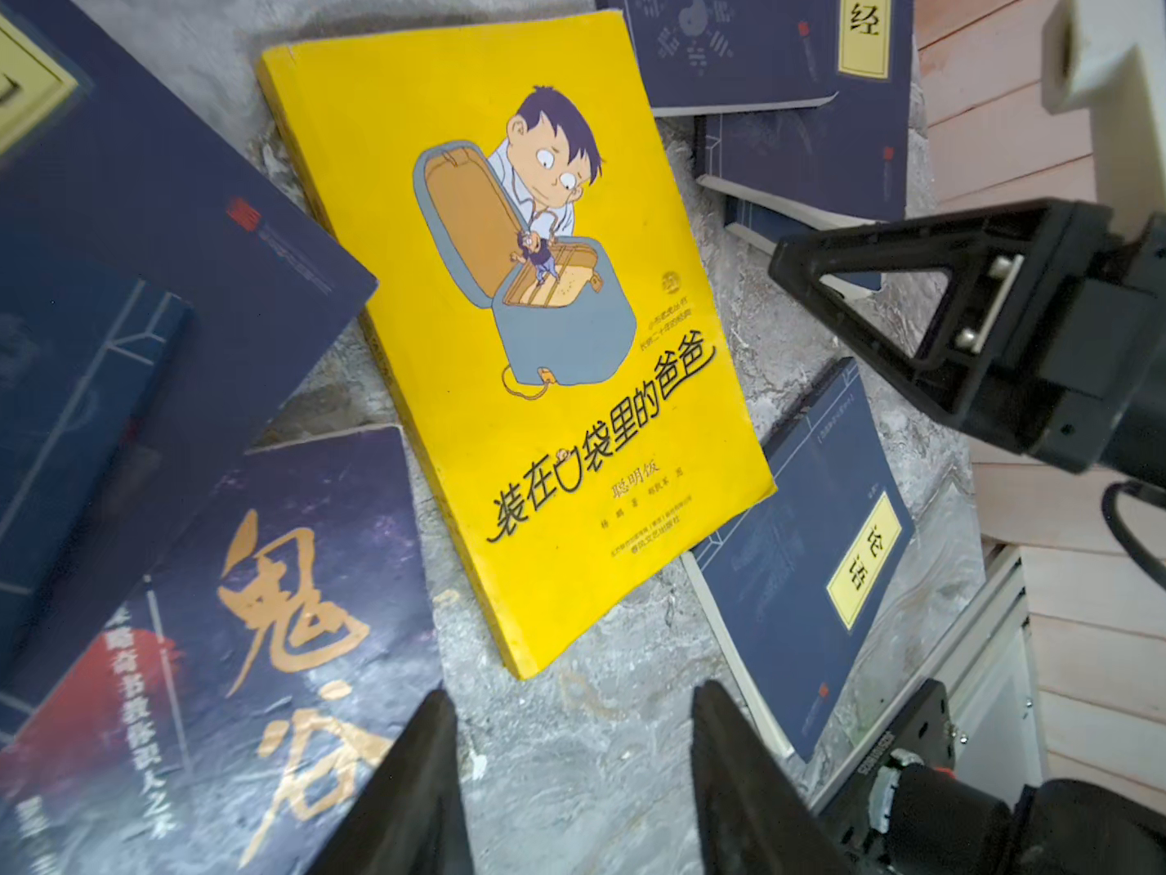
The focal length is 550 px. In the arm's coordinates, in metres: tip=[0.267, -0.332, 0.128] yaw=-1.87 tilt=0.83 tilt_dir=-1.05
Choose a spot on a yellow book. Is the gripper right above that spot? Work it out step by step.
Yellow book: pixel (477, 150)
Where the gripper would land: (400, 599)
Gap right in the image: about 0.023 m
Gap up in the image: about 0.140 m
Image right, in the arm's axes = (cos(yaw), sin(yaw)) = (cos(-1.87), sin(-1.87)) = (-0.295, -0.956)
Image up, in the arm's axes = (-sin(yaw), cos(yaw)) = (0.956, -0.295)
Move = gap right * image right + gap up * image up = 0.023 * (-0.295, -0.956) + 0.140 * (0.956, -0.295) = (0.127, -0.063) m
Target = tip + move = (0.267, -0.332) + (0.127, -0.063) = (0.394, -0.395) m
Length of the move = sqrt(0.127^2 + (-0.063)^2) = 0.142 m
Lined up (within 0.02 m)? 0.142 >= 0.02, so no
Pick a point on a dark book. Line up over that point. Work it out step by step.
Dark book: pixel (793, 573)
Where the gripper would land: (400, 599)
Gap right in the image: about 0.219 m
Gap up in the image: about -0.020 m, ignoring height (the point only appears above the landing spot because of the viewpoint)
Image right, in the arm's axes = (cos(yaw), sin(yaw)) = (cos(-1.87), sin(-1.87)) = (-0.295, -0.956)
Image up, in the arm's axes = (-sin(yaw), cos(yaw)) = (0.956, -0.295)
Move = gap right * image right + gap up * image up = 0.219 * (-0.295, -0.956) + (-0.020) * (0.956, -0.295) = (-0.084, -0.203) m
Target = tip + move = (0.267, -0.332) + (-0.084, -0.203) = (0.183, -0.535) m
Length of the move = sqrt((-0.084)^2 + (-0.203)^2) = 0.220 m
Already lined up (within 0.02 m)? 0.220 >= 0.02, so no
